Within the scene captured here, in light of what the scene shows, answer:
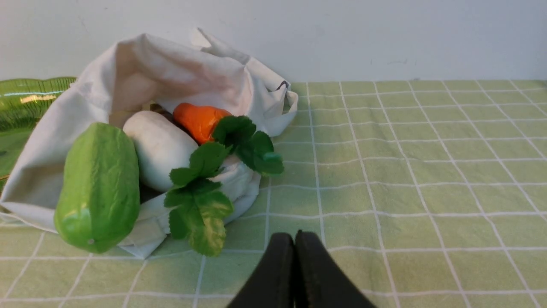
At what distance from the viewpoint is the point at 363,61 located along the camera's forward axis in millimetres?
549

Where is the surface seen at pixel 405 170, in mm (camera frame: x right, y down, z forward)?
(133, 12, 389)

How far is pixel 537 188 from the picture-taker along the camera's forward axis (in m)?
0.366

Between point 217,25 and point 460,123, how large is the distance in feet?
1.082

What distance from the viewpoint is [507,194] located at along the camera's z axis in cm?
36.0

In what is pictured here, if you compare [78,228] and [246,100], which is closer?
[78,228]

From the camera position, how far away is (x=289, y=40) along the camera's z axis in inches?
20.88

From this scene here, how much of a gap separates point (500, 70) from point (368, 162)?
30.4 centimetres

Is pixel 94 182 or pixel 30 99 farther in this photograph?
pixel 30 99

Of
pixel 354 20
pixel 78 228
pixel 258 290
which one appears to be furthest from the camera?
pixel 354 20

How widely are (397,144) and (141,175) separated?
0.889ft

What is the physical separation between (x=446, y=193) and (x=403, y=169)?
0.047 metres

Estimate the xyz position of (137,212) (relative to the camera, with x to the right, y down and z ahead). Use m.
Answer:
(-0.089, 0.036, 0.254)

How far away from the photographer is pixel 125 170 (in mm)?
268

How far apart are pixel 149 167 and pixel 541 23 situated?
0.527 metres

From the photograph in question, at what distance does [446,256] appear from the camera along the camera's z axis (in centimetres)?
30.0

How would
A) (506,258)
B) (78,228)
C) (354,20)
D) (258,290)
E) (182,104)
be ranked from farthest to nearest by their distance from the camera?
(354,20)
(182,104)
(506,258)
(78,228)
(258,290)

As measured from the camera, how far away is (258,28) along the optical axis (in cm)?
52.0

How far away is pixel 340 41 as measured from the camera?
53.0 centimetres

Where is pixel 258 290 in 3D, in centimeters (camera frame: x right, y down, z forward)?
(-0.3, 2.8, 8.3)

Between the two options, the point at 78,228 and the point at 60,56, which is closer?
the point at 78,228

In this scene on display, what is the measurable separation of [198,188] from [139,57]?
16.6 cm

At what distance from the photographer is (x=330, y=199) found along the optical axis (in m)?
0.352
